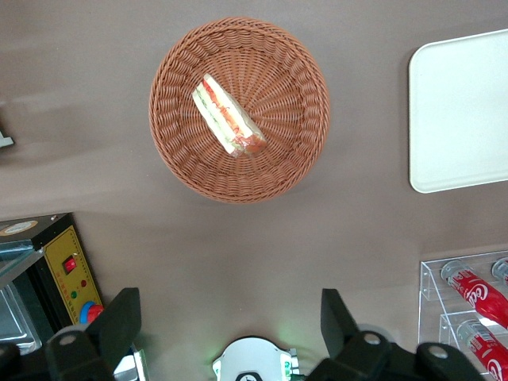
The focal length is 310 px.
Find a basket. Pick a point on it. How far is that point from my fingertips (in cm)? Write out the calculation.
Where the fingertips would meet: pixel (233, 293), depth ≈ 16.3 cm
Basket: pixel (252, 57), depth ≈ 50.7 cm
Forward = object depth − fingertip depth = 50.7 − 16.3 = 34.4 cm
Right of the fingertips ≈ 0.7 cm
Down from the fingertips ≈ -27.9 cm
Total distance = √(forward² + right² + down²) = √(34.4² + 0.7² + (-27.9)²) = 44.3 cm
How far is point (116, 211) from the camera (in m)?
0.613
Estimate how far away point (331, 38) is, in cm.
51.0
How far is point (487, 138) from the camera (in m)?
0.566
